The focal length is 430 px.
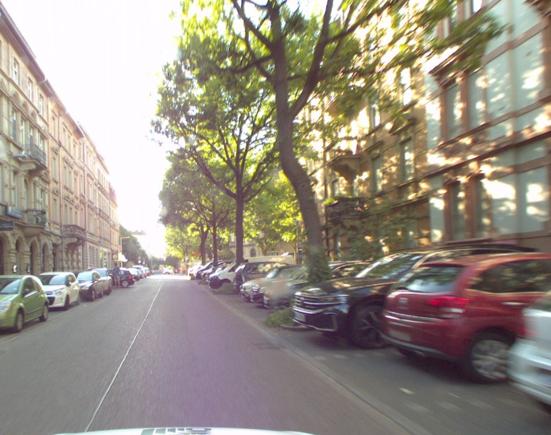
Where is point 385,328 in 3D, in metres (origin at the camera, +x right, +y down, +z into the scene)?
(1.50, 1.62, 6.72)

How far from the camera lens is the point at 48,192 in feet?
100.0

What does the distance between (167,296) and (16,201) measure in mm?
12055

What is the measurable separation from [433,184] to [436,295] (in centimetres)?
1427

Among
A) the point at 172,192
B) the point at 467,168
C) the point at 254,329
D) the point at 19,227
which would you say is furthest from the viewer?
the point at 172,192

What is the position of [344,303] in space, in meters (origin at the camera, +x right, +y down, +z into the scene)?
(1.08, 1.47, 7.78)

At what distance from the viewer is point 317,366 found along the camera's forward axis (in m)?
6.56

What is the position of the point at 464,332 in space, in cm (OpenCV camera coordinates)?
(214, 138, 572)

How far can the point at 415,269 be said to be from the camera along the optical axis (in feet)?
22.0

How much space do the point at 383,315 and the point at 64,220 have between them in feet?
109

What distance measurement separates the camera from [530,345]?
435 cm

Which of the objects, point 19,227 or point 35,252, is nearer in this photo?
point 19,227

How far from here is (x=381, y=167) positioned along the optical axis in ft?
79.6

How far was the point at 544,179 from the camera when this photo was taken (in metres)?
14.7

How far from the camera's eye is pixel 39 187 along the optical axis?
1108 inches

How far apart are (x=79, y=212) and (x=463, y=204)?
35.4m

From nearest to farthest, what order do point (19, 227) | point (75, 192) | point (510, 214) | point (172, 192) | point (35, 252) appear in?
1. point (510, 214)
2. point (19, 227)
3. point (35, 252)
4. point (172, 192)
5. point (75, 192)

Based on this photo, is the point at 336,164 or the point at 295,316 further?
the point at 336,164

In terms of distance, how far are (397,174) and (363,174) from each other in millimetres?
3600

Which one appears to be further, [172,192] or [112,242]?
[112,242]

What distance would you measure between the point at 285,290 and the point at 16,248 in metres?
19.8

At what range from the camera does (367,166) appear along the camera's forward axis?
83.5 ft

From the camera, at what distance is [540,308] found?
171 inches
